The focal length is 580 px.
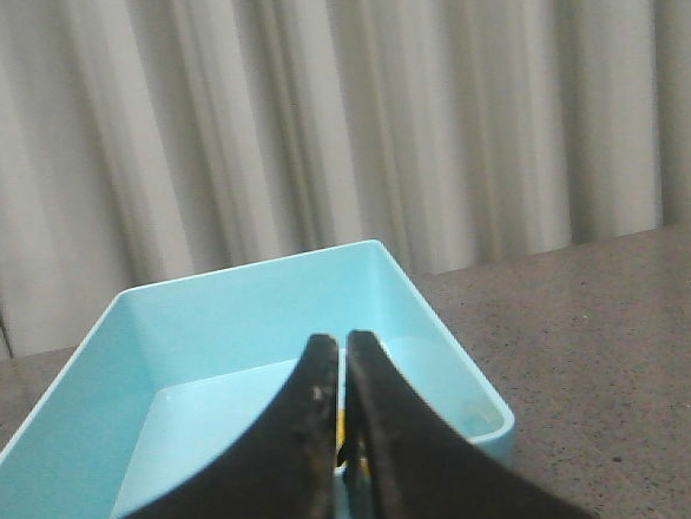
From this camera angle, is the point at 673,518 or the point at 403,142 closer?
the point at 673,518

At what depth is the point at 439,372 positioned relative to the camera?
355 mm

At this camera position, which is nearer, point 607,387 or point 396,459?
point 396,459

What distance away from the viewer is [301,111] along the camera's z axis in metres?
0.68

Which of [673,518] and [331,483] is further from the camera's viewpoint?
[673,518]

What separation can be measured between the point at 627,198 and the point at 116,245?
0.63 metres

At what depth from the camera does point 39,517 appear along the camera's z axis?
30.4 centimetres

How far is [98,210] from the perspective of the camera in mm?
655

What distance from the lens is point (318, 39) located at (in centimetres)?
64.1

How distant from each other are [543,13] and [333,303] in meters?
0.41

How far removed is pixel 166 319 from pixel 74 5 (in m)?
0.36

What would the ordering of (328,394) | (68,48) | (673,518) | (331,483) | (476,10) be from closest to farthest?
(331,483), (328,394), (673,518), (68,48), (476,10)

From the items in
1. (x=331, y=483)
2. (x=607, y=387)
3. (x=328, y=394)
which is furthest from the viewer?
(x=607, y=387)

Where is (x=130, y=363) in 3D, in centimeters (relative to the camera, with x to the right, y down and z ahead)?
(-18.0, 8.7, 48.8)

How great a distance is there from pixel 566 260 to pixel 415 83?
0.27 m

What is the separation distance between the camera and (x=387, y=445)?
0.07 meters

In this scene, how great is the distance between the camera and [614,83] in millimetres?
699

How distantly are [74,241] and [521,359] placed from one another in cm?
48.4

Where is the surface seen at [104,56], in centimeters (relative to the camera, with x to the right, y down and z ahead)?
(-26.1, -22.0, 62.2)

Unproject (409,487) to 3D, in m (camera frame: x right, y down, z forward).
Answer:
(0.007, 0.023, 0.061)

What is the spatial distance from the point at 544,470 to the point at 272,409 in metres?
0.33

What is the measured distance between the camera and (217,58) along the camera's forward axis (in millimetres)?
641

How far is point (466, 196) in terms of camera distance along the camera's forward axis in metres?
0.71
